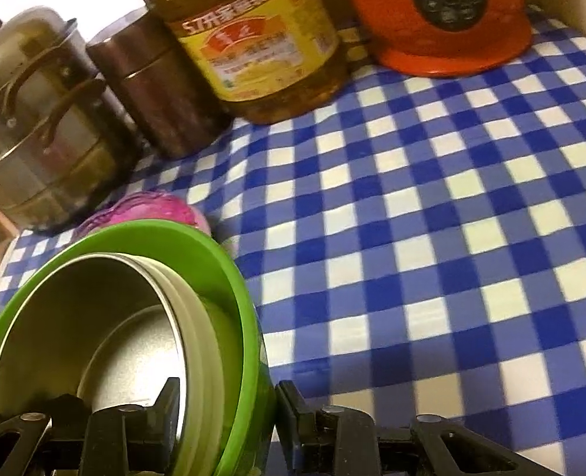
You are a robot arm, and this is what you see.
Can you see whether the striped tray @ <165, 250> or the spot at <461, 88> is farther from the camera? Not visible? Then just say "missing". missing
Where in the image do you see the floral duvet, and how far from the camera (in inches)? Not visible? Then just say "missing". missing
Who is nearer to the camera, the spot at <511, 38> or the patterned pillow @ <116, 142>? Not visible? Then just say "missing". missing
